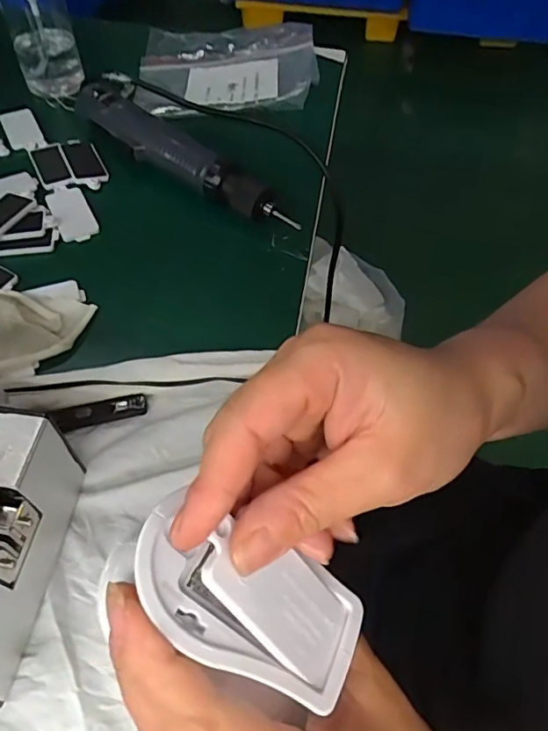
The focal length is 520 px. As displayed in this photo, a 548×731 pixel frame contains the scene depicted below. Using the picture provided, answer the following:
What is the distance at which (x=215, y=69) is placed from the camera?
587 mm

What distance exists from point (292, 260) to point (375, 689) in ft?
1.066

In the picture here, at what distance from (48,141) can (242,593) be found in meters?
0.497

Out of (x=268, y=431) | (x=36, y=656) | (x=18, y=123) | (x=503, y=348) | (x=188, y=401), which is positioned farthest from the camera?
(x=18, y=123)

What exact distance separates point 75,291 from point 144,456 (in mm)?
155

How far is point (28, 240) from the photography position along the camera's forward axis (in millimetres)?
436

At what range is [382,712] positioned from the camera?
0.636 ft

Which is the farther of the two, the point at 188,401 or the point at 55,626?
the point at 188,401

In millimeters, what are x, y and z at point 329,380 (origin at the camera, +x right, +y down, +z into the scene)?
(19, 5, 176)

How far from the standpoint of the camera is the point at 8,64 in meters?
0.532

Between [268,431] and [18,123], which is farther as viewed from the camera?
[18,123]

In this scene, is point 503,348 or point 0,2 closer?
point 503,348

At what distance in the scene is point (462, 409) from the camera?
192 millimetres

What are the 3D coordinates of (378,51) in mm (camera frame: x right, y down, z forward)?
(412, -1232, 2052)

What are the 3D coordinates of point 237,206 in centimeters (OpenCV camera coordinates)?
(-3.2, -13.9, 45.5)

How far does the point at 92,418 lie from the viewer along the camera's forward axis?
0.350 m

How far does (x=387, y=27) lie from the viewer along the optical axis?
201.9cm

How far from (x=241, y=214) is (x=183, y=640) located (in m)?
0.361

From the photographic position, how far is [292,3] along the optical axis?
6.838 feet

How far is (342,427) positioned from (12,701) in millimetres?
230

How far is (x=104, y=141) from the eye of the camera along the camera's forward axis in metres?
0.494

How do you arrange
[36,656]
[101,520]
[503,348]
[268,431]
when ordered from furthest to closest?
[101,520]
[36,656]
[503,348]
[268,431]

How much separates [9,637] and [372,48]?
2303 mm
